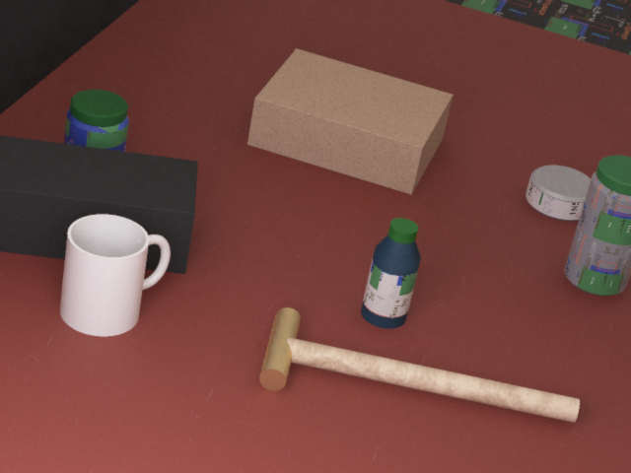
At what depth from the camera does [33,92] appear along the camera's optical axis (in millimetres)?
2031

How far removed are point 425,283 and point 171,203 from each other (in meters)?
0.308

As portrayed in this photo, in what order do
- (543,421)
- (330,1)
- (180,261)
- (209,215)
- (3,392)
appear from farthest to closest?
(330,1), (209,215), (180,261), (543,421), (3,392)

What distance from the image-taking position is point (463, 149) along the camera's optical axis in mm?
2095

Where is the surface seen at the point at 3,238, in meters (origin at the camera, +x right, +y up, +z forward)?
(-0.333, -0.003, 1.713)

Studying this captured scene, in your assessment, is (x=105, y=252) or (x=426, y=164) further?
(x=426, y=164)

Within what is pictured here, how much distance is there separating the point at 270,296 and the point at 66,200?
242mm

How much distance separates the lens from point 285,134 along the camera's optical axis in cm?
198.5

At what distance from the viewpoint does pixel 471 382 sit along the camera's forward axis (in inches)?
63.94

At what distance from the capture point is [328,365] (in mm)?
1626

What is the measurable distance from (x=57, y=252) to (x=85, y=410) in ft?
0.838

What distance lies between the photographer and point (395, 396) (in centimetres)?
162.4

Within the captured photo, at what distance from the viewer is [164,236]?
1.717m

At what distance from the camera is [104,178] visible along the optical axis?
1.731 meters

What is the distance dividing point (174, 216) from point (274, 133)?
320mm

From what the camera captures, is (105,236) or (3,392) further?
(105,236)

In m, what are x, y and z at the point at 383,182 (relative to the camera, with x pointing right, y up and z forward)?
(0.083, 0.066, 1.975)
